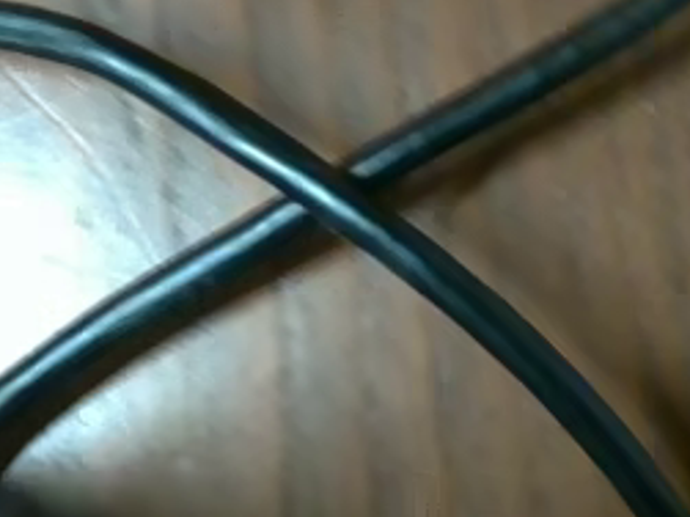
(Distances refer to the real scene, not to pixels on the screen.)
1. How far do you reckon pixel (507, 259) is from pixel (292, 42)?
3.4 centimeters
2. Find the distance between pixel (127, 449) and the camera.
10.2 centimeters
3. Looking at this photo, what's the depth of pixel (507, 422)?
9.9 centimeters
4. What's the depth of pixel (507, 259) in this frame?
9.9 centimeters
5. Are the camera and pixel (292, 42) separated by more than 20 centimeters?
No
